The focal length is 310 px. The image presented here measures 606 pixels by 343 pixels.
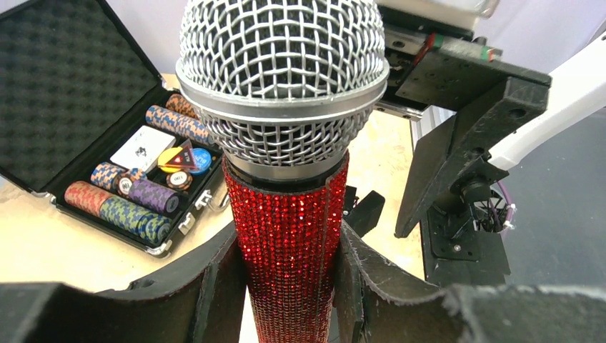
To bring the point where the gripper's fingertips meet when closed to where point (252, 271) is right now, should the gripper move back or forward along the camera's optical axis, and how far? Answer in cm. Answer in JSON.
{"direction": "back", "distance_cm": 3.9}

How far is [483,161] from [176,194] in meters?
0.435

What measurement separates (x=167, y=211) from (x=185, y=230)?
0.042 metres

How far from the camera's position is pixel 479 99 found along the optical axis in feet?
0.527

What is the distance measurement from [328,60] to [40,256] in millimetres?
572

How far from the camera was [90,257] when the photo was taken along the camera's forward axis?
448 millimetres

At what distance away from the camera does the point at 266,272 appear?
0.105 m

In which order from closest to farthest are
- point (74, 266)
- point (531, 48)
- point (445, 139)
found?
point (445, 139) < point (74, 266) < point (531, 48)

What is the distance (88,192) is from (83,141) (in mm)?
107

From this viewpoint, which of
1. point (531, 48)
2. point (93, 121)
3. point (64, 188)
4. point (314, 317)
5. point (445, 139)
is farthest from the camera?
point (531, 48)

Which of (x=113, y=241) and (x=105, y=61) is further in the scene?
(x=105, y=61)

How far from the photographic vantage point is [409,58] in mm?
160

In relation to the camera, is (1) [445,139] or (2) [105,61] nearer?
(1) [445,139]

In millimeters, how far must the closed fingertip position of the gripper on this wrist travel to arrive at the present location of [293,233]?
58

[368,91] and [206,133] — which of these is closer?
[368,91]

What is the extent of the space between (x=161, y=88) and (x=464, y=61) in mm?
603

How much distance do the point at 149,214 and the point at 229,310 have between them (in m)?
0.408

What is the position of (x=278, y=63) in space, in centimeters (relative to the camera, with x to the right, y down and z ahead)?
(-0.6, -2.2, 6.1)

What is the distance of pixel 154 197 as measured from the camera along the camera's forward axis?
0.459m

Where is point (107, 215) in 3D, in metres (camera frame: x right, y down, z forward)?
(-0.293, 0.060, 0.445)

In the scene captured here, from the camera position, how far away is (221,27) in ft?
0.201

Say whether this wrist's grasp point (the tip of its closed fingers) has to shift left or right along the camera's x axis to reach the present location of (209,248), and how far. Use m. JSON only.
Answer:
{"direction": "left", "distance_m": 0.025}

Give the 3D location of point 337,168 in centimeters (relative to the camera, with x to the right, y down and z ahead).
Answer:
(0.8, -0.1, 8.6)

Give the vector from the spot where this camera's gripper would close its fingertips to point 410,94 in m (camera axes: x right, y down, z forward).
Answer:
(0.068, -0.071, 0.032)

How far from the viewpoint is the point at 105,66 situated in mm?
527

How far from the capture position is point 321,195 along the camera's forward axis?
8.6cm

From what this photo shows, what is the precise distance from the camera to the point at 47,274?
43.2cm
